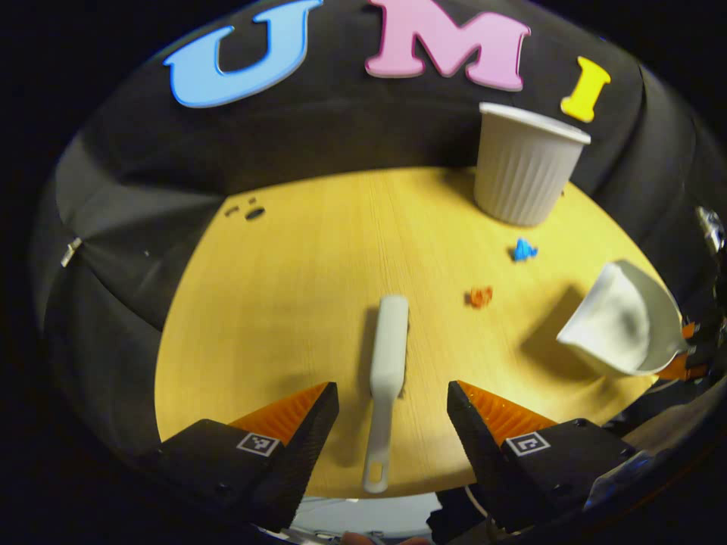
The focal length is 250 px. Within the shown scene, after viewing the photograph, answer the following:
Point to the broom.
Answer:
[388, 371]

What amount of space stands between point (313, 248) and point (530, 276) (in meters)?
0.37

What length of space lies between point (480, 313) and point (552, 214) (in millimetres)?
370

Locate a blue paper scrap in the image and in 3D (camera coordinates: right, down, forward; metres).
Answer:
[524,250], at (0.253, -0.042, 0.321)

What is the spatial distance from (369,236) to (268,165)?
0.28m

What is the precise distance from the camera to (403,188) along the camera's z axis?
0.51 metres

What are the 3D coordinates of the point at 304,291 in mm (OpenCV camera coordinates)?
(-89, 31, 352)

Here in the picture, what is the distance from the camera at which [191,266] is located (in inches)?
15.66

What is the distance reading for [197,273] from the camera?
0.39 metres

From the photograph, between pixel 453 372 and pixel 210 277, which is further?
pixel 210 277

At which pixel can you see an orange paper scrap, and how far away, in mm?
(480, 297), 297 mm

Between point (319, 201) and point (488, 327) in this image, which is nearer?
point (488, 327)

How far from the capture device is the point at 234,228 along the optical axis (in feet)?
1.51

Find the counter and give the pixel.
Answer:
(282, 303)

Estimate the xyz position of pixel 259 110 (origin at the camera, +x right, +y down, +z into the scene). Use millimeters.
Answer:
(-192, -320, 305)

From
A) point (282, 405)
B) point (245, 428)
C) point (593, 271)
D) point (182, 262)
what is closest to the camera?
point (245, 428)

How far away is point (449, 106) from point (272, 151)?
1.198 feet

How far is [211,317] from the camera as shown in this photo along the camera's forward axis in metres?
0.32

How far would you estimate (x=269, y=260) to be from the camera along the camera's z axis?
1.305ft

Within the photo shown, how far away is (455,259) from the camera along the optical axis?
36.4cm

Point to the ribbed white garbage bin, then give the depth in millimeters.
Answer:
[524,170], 300 millimeters

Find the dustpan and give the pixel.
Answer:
(619,322)

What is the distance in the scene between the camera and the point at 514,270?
0.33m
